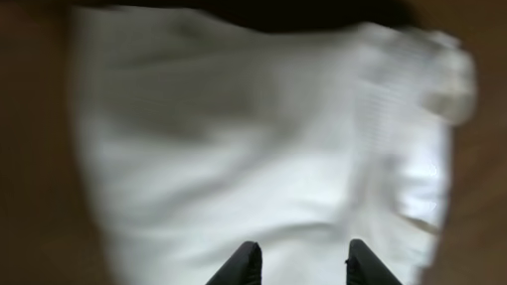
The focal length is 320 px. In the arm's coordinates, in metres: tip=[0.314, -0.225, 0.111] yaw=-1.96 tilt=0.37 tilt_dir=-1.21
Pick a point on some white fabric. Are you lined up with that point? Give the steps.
White fabric: at (264, 138)
Where the gripper would land: (245, 157)
Gap right in the image ≈ 0.013 m
Gap up in the image ≈ 0.013 m
Image right, in the arm's axes = (cos(yaw), sin(yaw)) = (cos(-1.96), sin(-1.96)) = (-0.379, -0.925)
Image up, in the arm's axes = (-sin(yaw), cos(yaw)) = (0.925, -0.379)
Move = gap right × image right + gap up × image up = 0.013 × (-0.379, -0.925) + 0.013 × (0.925, -0.379) = (0.007, -0.017) m
New position = tip + move = (0.314, -0.225) + (0.007, -0.017) = (0.321, -0.242) m
Distance to move = √(0.007² + (-0.017)²) = 0.018 m
Lined up (within 0.02 m)? 0.018 < 0.02, so yes
